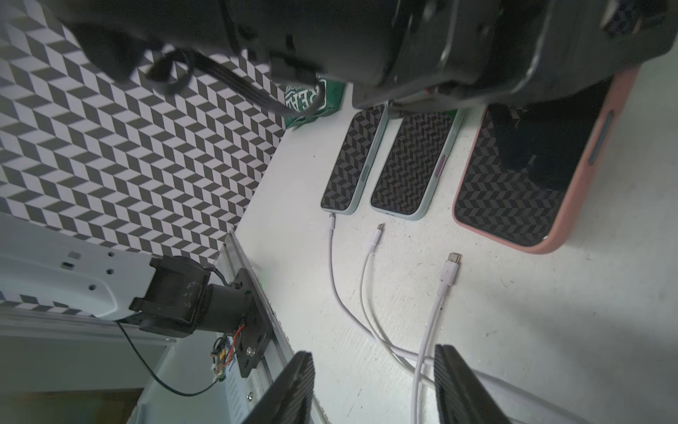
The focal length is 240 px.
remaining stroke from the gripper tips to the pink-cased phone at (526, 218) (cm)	4.7
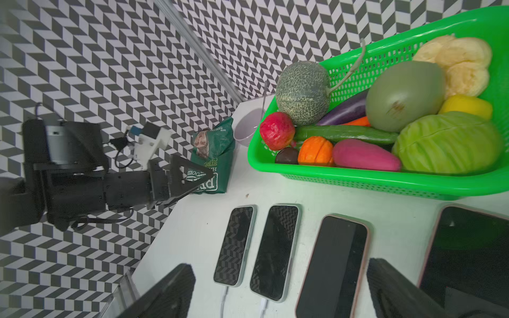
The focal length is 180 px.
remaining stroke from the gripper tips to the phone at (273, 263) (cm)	13.7
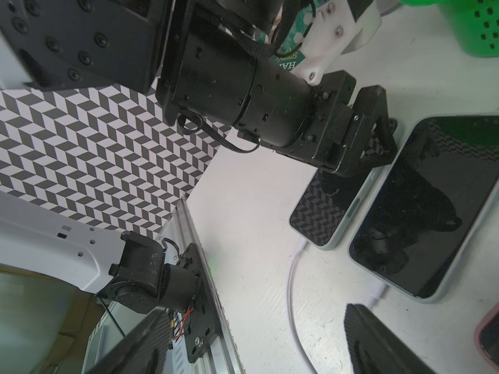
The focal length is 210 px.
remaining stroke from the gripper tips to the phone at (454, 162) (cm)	10.0
